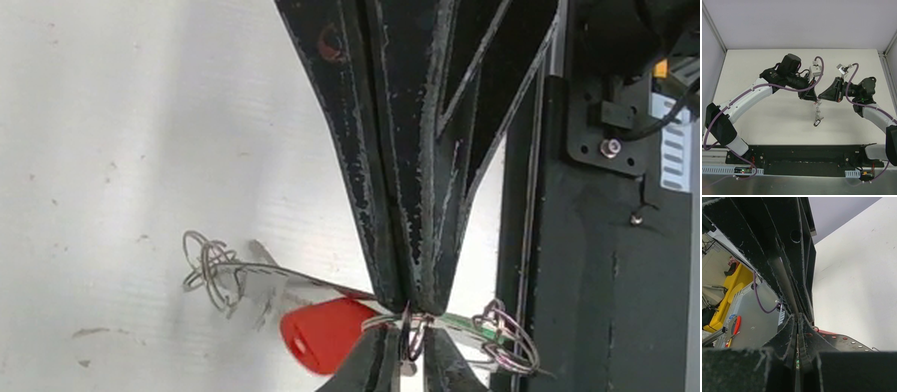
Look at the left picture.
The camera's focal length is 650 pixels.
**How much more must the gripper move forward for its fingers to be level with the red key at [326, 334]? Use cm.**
12.8 cm.

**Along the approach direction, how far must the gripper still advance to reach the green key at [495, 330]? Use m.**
0.154 m.

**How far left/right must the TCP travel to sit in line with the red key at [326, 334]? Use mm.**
Left: 52 mm.

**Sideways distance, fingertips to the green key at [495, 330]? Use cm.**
Right: 5.1 cm.

